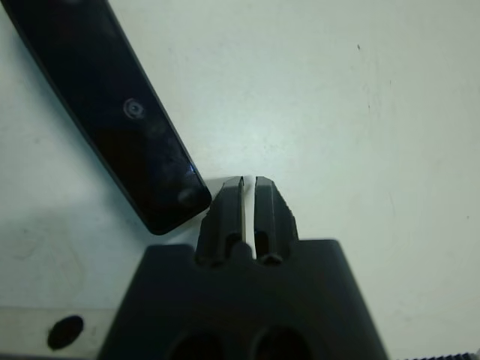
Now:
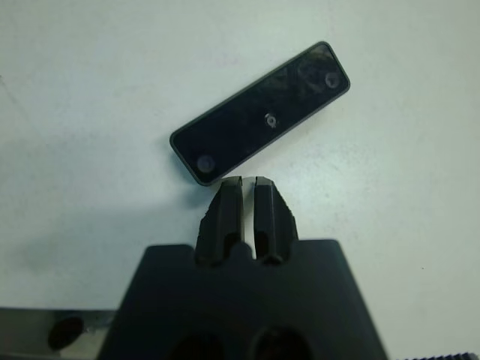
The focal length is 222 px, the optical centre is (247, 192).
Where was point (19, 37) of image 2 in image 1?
out of view
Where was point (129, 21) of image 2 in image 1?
out of view
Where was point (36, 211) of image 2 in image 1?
out of view
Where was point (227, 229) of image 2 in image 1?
on the gripper
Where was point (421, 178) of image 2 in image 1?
[255, 144]
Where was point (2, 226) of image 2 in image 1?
out of view
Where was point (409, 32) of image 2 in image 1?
out of view
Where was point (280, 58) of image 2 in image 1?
out of view
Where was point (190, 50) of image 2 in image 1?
out of view
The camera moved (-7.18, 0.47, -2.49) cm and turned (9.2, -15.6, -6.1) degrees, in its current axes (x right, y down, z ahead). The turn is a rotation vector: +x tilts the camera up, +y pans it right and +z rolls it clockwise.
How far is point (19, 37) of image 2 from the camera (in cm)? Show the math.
Same point in image 1: out of view, so can't triangulate
Depth by eye ≈ 9.5 cm
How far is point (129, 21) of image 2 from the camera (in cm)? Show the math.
Same point in image 1: out of view, so can't triangulate
Depth by eye ≈ 10.4 cm
